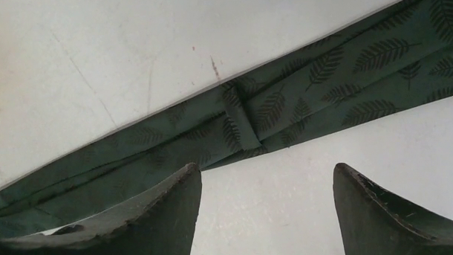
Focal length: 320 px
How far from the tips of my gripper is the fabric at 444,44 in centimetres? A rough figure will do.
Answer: Close to 15 cm.
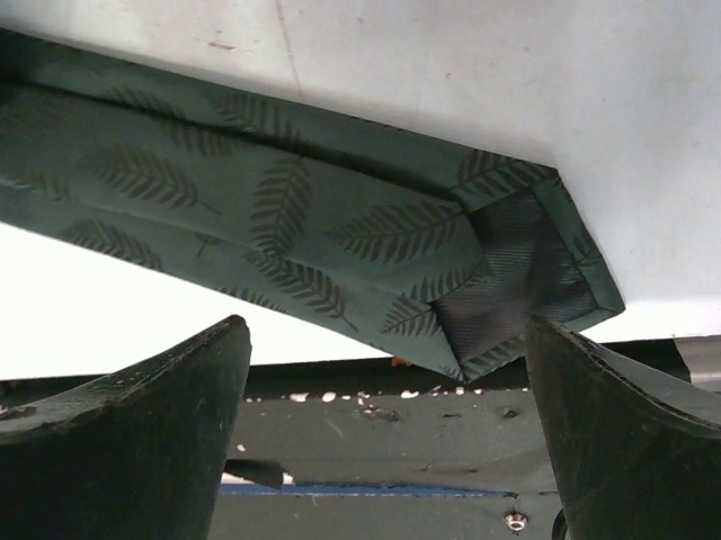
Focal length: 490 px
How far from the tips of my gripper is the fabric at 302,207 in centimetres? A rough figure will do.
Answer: Close to 4 cm.
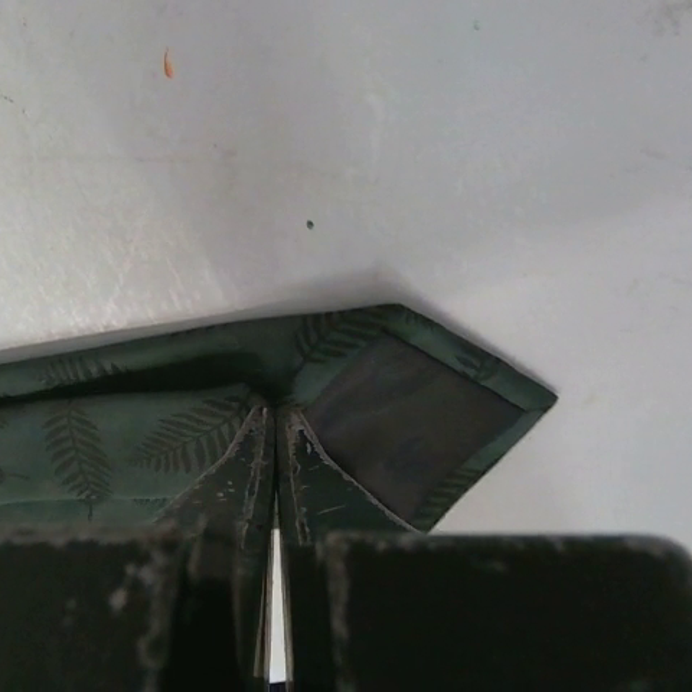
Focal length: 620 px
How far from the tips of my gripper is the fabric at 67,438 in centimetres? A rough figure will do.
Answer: Close to 6 cm.
